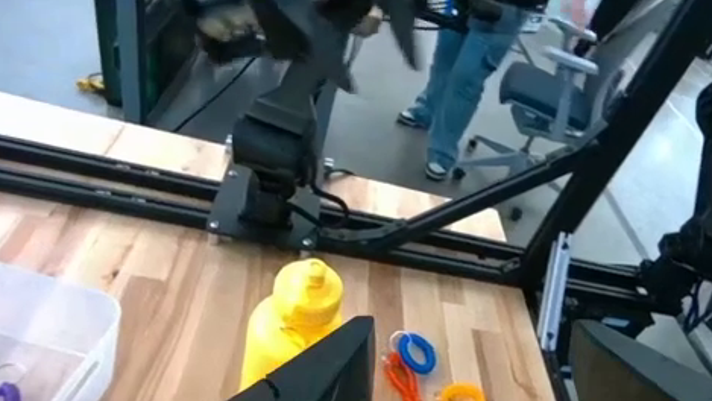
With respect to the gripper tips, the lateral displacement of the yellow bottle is 10.1 cm to the left.
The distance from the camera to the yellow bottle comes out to 33.6 cm.
